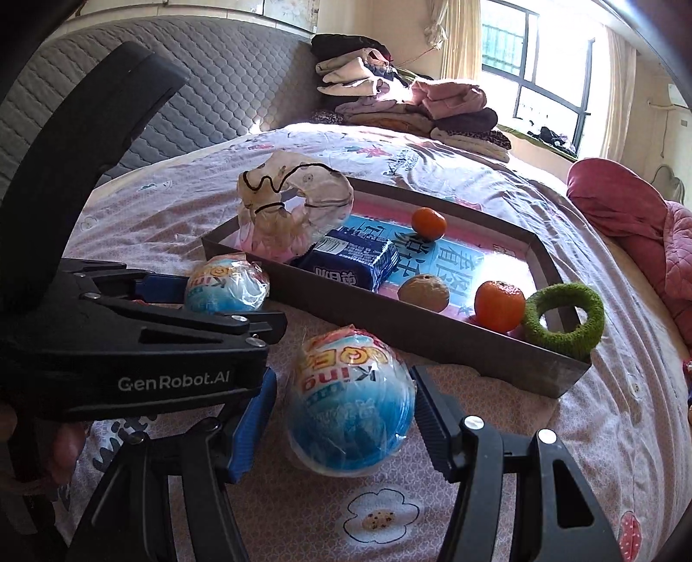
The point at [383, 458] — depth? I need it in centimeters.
I'd estimate 7.4 centimeters.

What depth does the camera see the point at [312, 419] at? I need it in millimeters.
It's roughly 78 millimeters from the lens.

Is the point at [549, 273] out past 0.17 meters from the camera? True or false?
True

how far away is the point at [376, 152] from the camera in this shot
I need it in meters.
Estimated at 0.550 meters.

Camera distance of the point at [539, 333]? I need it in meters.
The depth is 0.144 meters.

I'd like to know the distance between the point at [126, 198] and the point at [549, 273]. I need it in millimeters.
Best guess: 618 millimeters.

